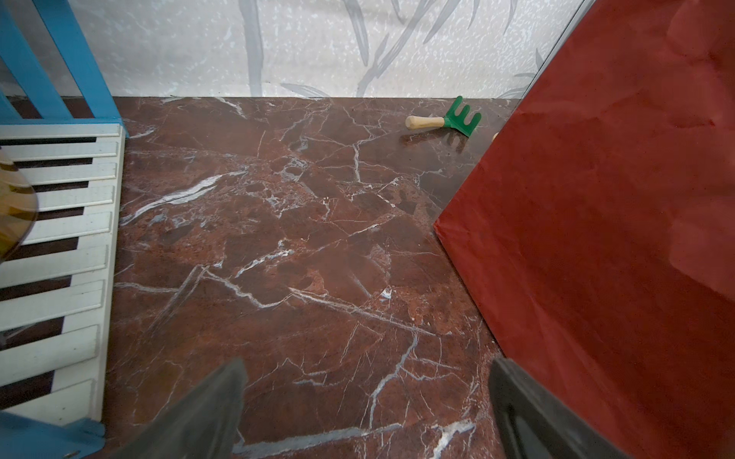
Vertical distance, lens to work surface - 21.9cm
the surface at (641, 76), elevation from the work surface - 20.1cm
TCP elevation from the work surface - 11.7cm
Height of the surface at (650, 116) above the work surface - 18.9cm
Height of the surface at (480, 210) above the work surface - 7.0cm
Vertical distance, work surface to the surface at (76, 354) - 1.8cm
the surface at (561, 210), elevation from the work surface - 12.2cm
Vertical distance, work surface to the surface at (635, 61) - 20.5cm
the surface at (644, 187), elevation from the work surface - 16.3cm
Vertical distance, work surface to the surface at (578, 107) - 17.5cm
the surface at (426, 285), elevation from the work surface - 0.0cm
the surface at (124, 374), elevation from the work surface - 0.0cm
